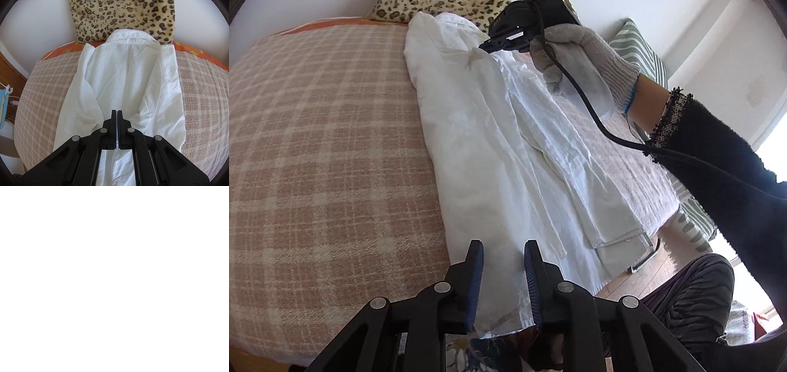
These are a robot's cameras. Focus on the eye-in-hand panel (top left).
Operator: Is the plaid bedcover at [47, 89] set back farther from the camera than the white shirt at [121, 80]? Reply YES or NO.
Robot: YES
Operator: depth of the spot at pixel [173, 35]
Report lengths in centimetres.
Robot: 19.2
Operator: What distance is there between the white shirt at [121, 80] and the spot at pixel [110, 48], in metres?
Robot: 0.101
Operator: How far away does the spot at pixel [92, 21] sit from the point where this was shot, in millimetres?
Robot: 231
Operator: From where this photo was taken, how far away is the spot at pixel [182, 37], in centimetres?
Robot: 24.2
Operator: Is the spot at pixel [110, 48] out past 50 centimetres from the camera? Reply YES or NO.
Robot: NO
